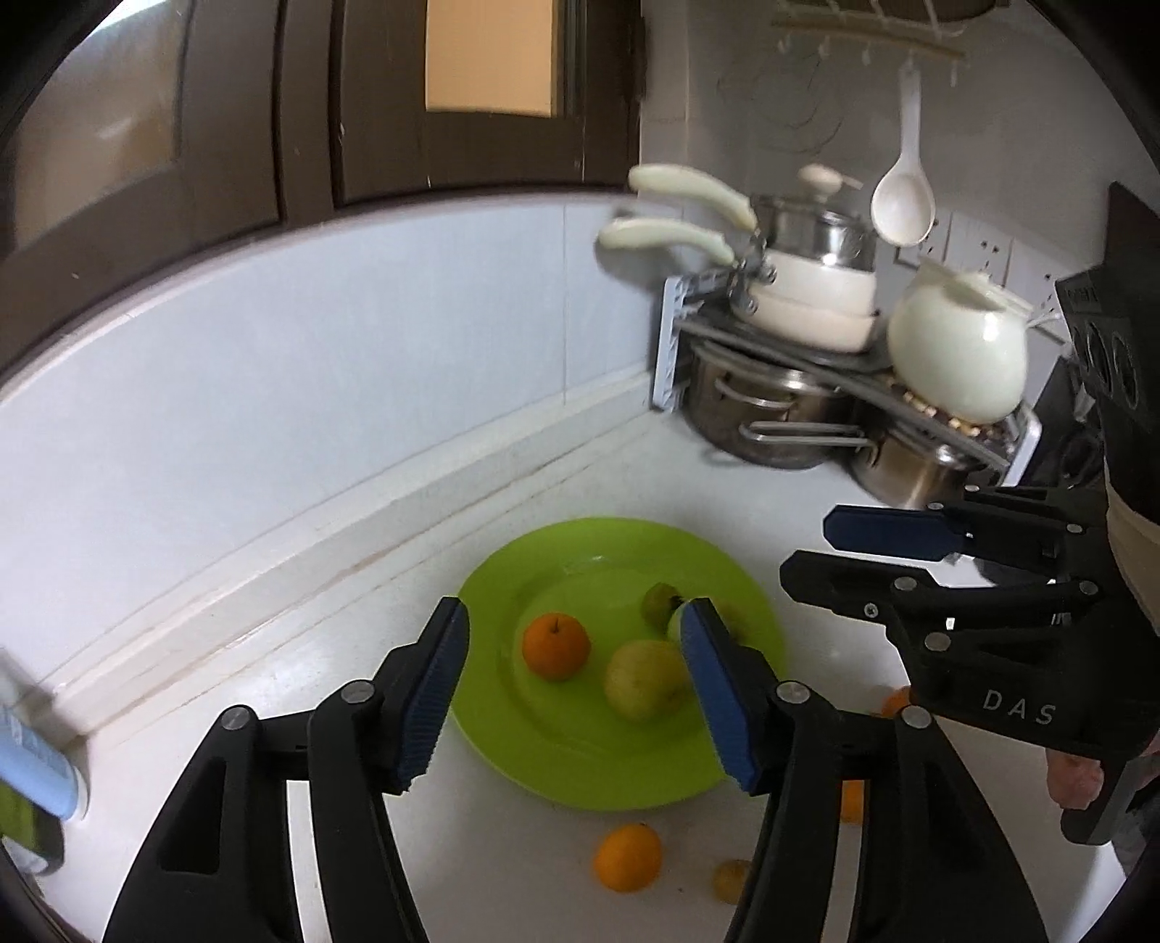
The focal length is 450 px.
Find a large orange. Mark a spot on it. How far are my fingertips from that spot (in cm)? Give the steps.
Where the fingertips would meet: pixel (575, 608), depth: about 13.1 cm
Large orange: pixel (557, 646), depth: about 24.3 cm
Ahead = object depth - fingertip depth = 24.3 - 13.1 = 11.2 cm
Right of the fingertips: about -1.0 cm
Down from the fingertips: about 5.3 cm
Distance = sqrt(ahead^2 + right^2 + down^2) = sqrt(11.2^2 + (-1.0)^2 + 5.3^2) = 12.4 cm
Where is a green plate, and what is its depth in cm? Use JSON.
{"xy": [553, 738], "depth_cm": 22.4}
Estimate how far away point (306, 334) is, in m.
0.234
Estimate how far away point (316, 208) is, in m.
0.239
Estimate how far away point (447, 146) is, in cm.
28.0
